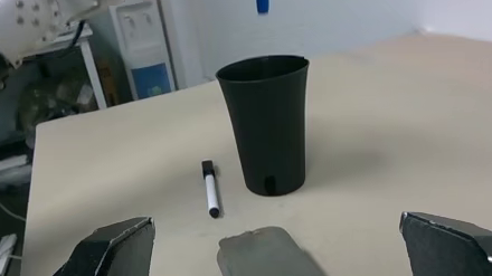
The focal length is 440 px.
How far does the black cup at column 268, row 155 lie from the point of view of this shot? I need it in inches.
15.2 inches
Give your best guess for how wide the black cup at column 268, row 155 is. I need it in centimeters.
6.3 centimeters
